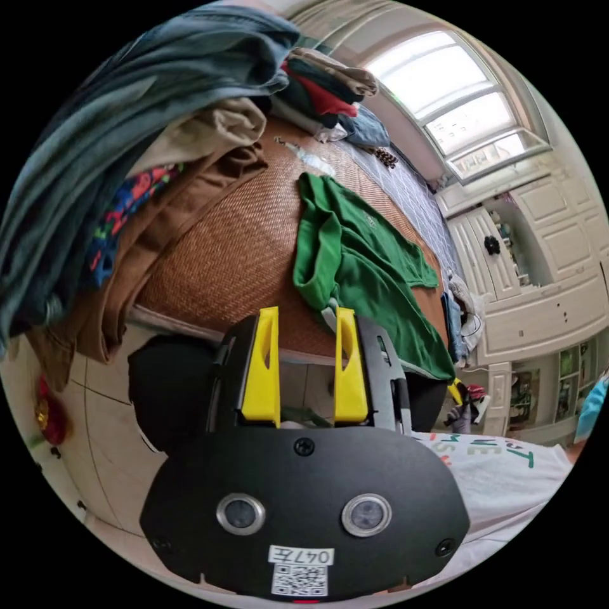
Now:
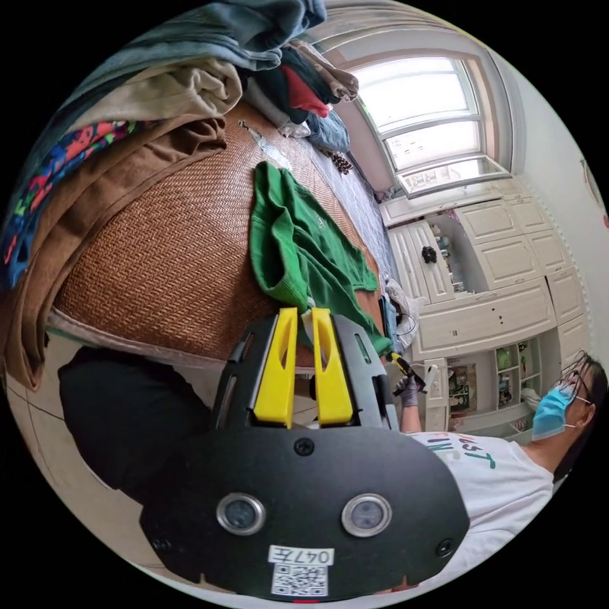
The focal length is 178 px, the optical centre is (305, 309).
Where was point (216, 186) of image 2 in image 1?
[265, 202]
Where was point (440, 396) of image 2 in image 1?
[501, 405]
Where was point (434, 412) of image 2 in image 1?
[494, 423]
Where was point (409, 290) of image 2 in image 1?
[474, 285]
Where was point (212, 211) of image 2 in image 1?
[265, 223]
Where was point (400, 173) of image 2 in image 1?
[449, 158]
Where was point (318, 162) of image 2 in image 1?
[362, 161]
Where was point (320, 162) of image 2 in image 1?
[363, 161]
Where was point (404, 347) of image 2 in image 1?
[469, 350]
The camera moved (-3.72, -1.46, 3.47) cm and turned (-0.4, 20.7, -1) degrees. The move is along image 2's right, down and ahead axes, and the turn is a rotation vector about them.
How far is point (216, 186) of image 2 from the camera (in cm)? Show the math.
In image 1: (265, 202)
Lens distortion: too large to triangulate
Estimated depth ≈ 28.7 cm
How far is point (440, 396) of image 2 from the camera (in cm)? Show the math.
In image 1: (501, 405)
Lens distortion: too large to triangulate
Estimated depth ≈ 198.9 cm
